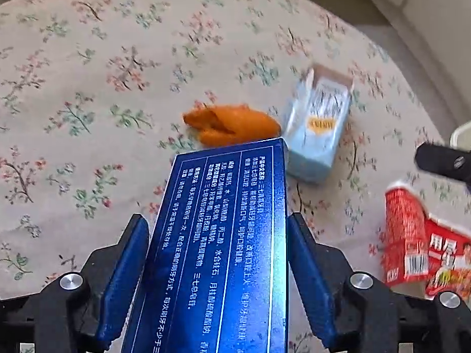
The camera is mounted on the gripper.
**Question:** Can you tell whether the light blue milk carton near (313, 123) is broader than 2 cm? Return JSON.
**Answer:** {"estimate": true}

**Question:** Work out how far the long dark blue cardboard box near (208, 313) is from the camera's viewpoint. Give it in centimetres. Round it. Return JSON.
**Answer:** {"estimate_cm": 8}

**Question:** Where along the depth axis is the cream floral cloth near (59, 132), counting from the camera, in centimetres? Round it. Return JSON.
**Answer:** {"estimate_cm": 27}

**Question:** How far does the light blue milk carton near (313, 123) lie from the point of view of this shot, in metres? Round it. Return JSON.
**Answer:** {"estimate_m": 0.28}

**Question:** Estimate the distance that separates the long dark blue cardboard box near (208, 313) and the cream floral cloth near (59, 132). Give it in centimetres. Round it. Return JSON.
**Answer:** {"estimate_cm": 24}

